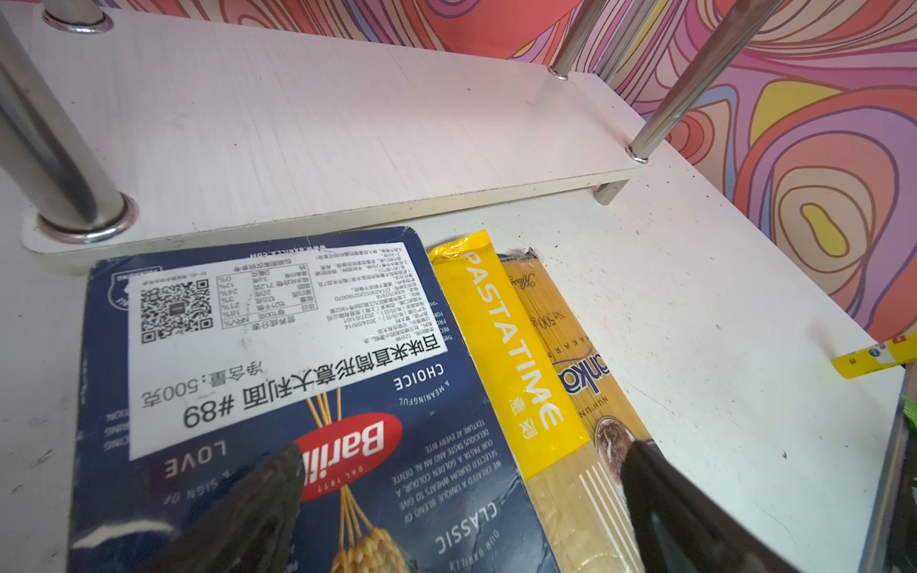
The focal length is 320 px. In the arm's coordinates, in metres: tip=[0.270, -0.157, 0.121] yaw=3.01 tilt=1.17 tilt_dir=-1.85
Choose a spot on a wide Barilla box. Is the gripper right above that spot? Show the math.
Wide Barilla box: pixel (278, 317)
Where the gripper would land: (426, 483)
Offset right in the image ≈ -0.069 m
Offset up in the image ≈ 0.052 m
Image right, in the arm's axes = (cos(yaw), sin(yaw)) = (cos(3.01), sin(3.01)) = (-0.991, 0.131)
Image up, in the arm's axes = (-sin(yaw), cos(yaw)) = (-0.131, -0.991)
Move = offset right × image right + offset up × image up = -0.069 × (-0.991, 0.131) + 0.052 × (-0.131, -0.991) = (0.062, -0.061) m
Target = tip + move = (0.270, -0.157) + (0.062, -0.061) = (0.332, -0.218) m
Length of the move = √(0.062² + (-0.061)²) = 0.087 m
Lined up (within 0.02 m)? 0.087 ≥ 0.02, so no
